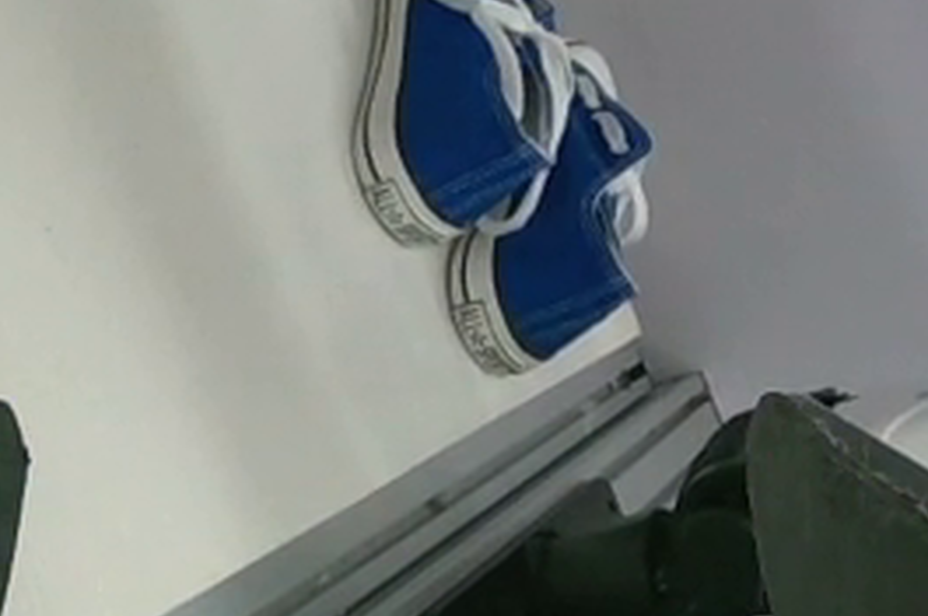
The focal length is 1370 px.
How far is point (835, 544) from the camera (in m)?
0.119
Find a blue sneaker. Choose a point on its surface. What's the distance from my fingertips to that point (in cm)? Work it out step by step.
Where the fingertips would meet: pixel (380, 434), depth ≈ 14.9 cm
Blue sneaker: pixel (467, 99), depth ≈ 58.8 cm
Ahead = object depth - fingertip depth = 58.8 - 14.9 = 43.9 cm
Right of the fingertips ≈ 4.0 cm
Down from the fingertips ≈ -8.7 cm
Total distance = √(ahead² + right² + down²) = √(43.9² + 4.0² + (-8.7)²) = 44.9 cm
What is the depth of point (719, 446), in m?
0.552
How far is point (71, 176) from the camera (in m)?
0.443
